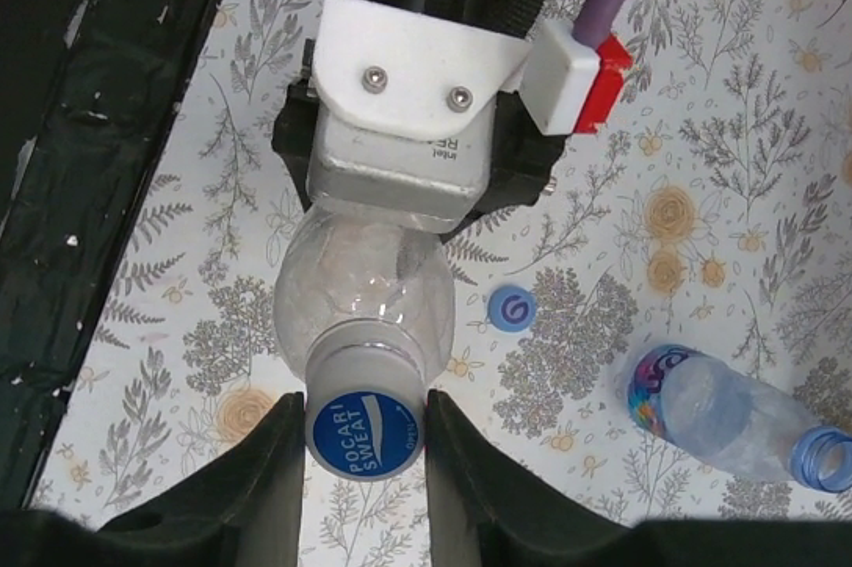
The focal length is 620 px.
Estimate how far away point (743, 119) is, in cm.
44.0
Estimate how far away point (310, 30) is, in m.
0.387
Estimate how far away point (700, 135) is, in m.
0.436
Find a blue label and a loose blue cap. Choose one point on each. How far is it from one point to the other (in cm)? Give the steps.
Blue label: pixel (647, 386), depth ≈ 39.1 cm
Loose blue cap: pixel (509, 309), depth ≈ 41.4 cm
Gap across the image ≈ 9.7 cm
Depth gap = 41.4 − 39.1 = 2.3 cm
Distance = √(gap across the image² + depth gap²) = √(9.7² + 2.3²) = 10.0 cm
